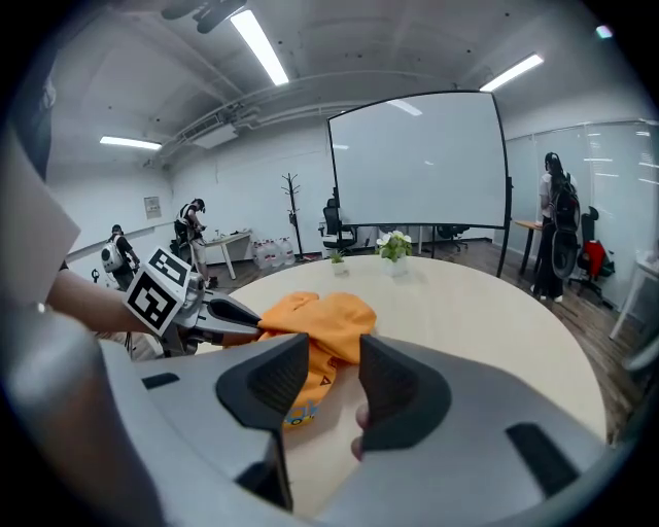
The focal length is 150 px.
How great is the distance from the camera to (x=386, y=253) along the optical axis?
0.47m

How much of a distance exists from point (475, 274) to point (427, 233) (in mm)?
2778

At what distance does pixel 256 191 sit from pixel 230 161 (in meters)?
1.06

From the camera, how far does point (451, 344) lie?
0.23 metres

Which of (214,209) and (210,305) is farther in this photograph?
(214,209)

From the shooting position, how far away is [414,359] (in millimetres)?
59

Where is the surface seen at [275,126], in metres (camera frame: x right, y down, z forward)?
(-1.214, -2.759, 2.468)

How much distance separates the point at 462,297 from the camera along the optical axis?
345mm

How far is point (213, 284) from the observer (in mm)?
2416

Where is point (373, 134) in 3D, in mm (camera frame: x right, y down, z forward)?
(260, -859, 866)

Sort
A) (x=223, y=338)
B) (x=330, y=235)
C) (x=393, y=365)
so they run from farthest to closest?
(x=330, y=235) → (x=223, y=338) → (x=393, y=365)

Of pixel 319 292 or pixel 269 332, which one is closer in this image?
pixel 269 332

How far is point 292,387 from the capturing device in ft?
0.25

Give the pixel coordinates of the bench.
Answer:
(484,318)

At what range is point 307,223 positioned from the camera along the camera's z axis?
303.9 centimetres

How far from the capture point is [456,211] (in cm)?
79.8

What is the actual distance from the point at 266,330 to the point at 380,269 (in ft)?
1.59

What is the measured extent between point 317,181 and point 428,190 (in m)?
2.42
